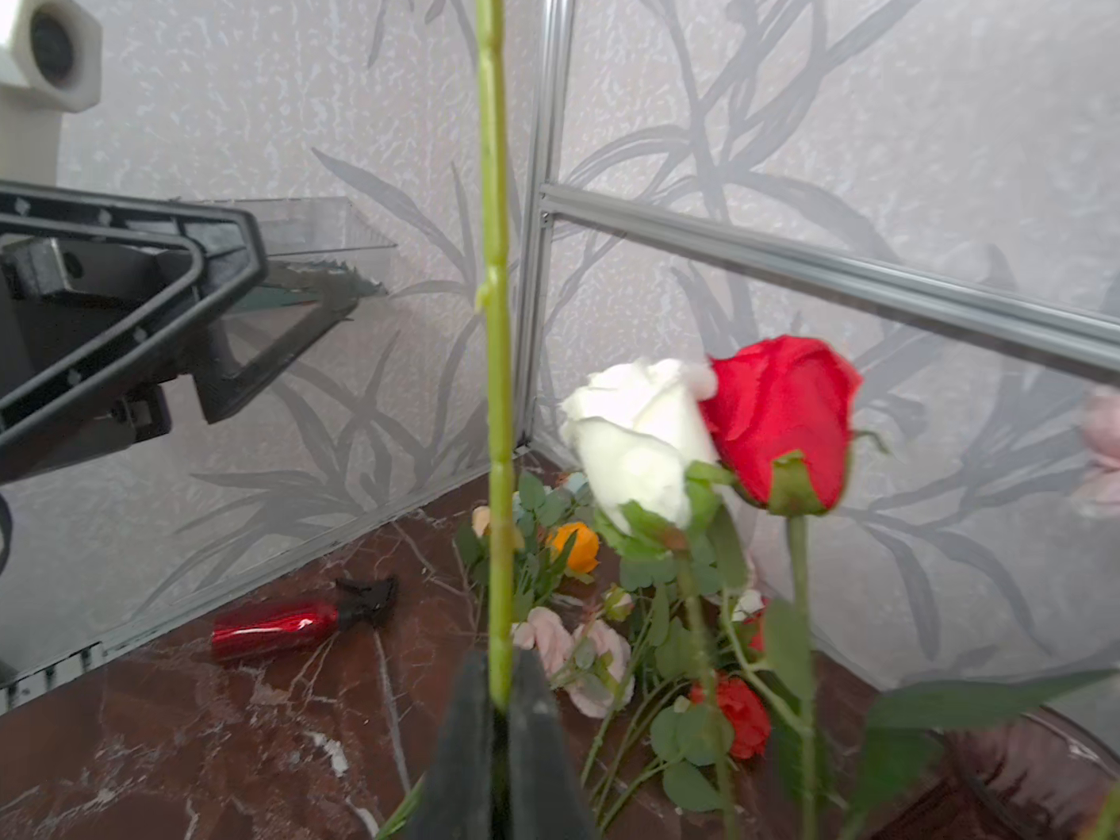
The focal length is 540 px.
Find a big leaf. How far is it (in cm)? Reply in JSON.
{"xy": [949, 706], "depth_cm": 17.1}
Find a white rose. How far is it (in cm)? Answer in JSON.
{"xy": [636, 435], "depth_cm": 17.0}
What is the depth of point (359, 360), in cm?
72.7
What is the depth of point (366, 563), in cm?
67.4
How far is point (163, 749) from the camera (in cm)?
47.9
